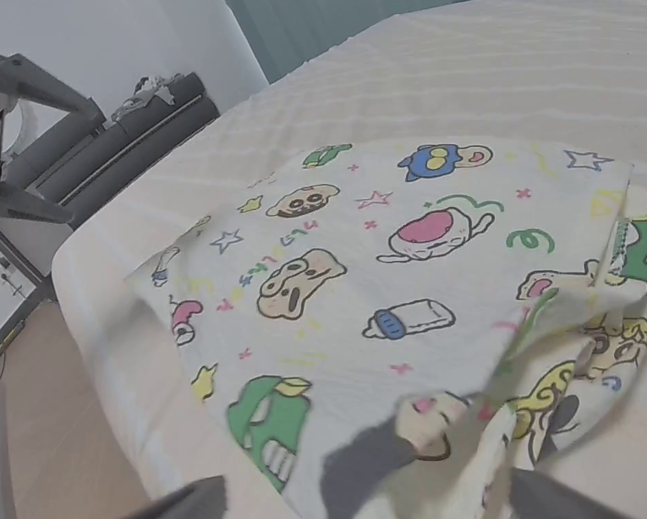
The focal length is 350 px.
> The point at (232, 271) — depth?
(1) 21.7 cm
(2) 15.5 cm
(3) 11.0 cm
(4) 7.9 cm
(1)
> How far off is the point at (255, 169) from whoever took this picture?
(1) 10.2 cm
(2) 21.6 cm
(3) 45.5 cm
(3)
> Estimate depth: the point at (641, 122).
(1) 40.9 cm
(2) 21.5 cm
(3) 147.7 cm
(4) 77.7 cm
(2)
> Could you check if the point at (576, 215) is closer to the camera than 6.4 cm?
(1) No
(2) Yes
(1)
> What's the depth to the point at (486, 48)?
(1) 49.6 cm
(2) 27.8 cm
(1)
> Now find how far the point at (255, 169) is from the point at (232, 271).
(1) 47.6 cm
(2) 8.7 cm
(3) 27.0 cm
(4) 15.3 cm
(3)
